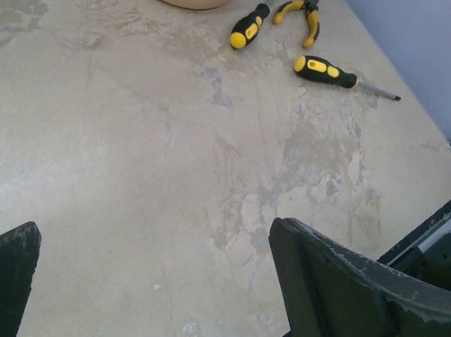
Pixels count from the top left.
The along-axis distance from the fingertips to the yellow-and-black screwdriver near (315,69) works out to 34.8 centimeters.
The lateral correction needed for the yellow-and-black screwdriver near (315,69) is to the right.
